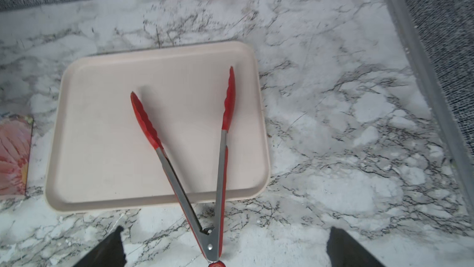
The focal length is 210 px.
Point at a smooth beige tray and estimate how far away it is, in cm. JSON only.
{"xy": [104, 168], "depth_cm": 30.0}
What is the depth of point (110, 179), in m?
0.295
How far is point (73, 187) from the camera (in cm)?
29.5
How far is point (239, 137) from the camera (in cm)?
30.1
